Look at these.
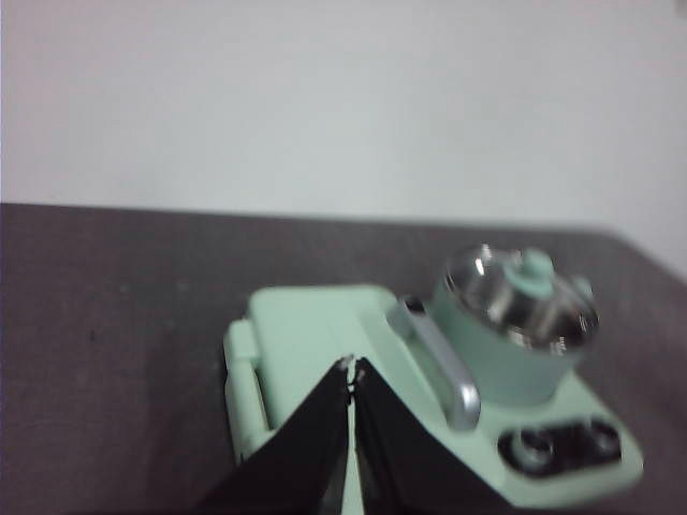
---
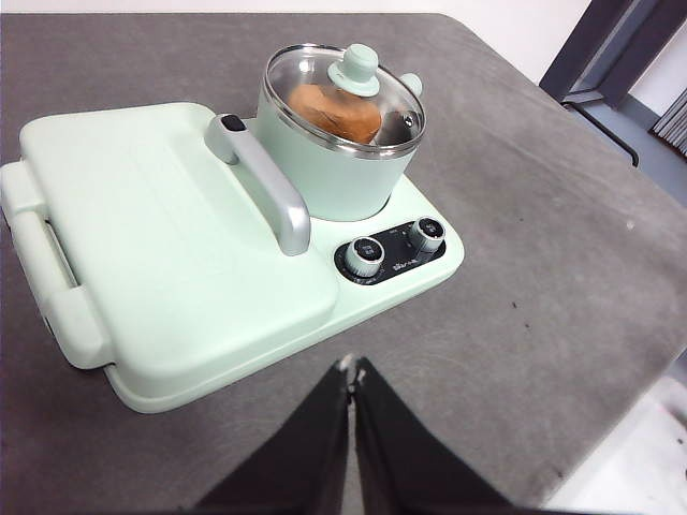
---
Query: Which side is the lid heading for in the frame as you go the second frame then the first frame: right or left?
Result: right
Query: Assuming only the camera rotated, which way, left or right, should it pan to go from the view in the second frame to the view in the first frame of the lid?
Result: left
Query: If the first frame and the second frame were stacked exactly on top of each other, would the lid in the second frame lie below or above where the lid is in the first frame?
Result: above
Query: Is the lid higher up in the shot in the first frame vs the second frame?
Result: no
